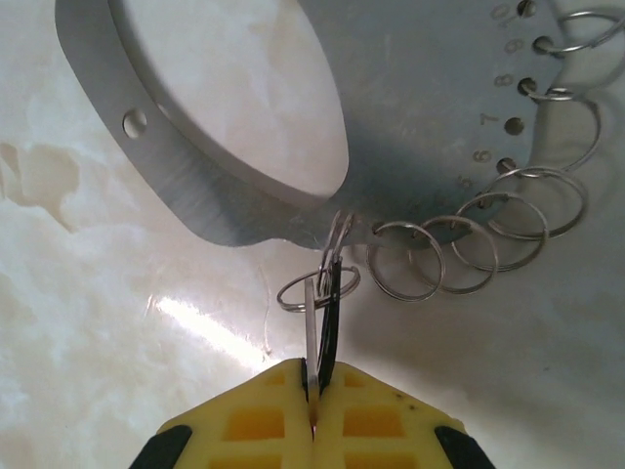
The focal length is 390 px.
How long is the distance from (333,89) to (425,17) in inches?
1.17

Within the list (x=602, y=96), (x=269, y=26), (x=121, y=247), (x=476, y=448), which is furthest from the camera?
(x=121, y=247)

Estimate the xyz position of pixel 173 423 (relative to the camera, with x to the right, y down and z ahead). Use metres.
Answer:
(-0.024, 0.032, 0.065)

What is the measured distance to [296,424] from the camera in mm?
64

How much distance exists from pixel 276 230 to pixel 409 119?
0.161 ft

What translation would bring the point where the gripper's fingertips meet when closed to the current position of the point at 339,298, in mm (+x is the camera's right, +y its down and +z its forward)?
(7, -19, 10)

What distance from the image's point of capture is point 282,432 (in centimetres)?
6.4

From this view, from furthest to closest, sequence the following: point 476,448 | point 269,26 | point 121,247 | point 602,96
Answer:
point 121,247 → point 269,26 → point 602,96 → point 476,448

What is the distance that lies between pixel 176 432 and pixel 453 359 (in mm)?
76

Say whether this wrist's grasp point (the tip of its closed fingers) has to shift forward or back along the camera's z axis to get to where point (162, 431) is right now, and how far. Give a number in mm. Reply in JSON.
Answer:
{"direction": "back", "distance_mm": 31}

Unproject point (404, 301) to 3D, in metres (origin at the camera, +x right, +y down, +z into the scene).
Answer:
(0.026, 0.018, 0.108)

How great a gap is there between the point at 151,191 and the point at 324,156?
2.38 inches

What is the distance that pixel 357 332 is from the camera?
0.113m

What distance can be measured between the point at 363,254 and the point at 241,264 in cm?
3.9

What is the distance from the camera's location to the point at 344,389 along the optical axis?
0.253ft

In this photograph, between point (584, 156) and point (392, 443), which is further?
point (584, 156)

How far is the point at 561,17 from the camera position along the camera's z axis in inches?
3.61

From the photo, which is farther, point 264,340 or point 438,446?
point 264,340

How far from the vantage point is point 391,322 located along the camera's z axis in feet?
0.361

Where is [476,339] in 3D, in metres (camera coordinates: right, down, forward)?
(0.044, 0.027, 0.104)

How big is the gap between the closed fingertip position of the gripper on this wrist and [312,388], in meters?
0.020

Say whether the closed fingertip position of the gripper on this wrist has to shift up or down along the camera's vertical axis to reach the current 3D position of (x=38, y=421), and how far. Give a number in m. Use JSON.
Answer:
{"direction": "down", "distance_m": 0.038}

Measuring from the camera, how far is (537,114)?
0.312 ft

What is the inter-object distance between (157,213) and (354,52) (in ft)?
0.262

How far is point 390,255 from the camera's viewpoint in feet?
0.356

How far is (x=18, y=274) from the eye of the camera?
5.84 inches

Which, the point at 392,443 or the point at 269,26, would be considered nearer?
the point at 392,443
